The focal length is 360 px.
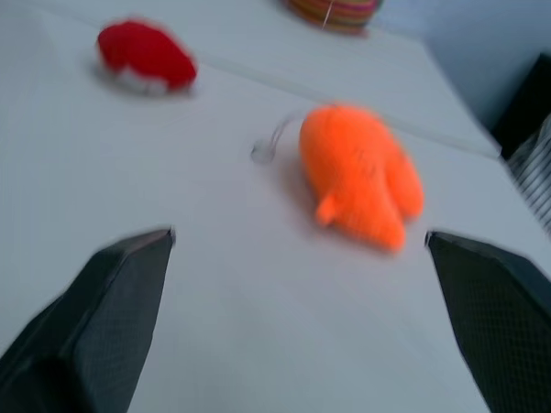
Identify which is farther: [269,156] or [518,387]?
[269,156]

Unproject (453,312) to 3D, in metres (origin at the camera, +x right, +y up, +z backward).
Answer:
(0.045, -0.027, -0.092)

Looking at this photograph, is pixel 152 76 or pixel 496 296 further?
pixel 152 76

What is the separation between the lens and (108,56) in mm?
285

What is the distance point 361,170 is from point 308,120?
5.4 centimetres

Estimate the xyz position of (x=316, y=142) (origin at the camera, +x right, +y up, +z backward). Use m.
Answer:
(0.028, 0.044, -0.251)

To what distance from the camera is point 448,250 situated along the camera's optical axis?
93 millimetres

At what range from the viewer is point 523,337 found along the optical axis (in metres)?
0.064

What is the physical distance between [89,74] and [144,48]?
66 millimetres

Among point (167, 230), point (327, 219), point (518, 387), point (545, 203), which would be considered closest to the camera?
point (518, 387)

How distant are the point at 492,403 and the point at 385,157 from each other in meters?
0.200

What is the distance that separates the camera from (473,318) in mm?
81

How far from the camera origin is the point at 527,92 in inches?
33.48

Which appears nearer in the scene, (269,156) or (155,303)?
(155,303)

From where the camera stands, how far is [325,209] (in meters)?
0.239

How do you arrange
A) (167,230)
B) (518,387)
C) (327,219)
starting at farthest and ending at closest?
1. (327,219)
2. (167,230)
3. (518,387)

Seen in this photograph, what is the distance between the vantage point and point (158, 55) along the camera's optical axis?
0.293m

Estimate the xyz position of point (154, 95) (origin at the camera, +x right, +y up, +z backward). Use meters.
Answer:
(-0.108, 0.100, -0.323)

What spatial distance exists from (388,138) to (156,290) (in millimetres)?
221

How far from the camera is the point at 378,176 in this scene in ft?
0.790

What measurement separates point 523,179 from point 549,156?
59 mm

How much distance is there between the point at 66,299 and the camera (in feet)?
0.199

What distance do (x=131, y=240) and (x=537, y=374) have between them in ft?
0.269
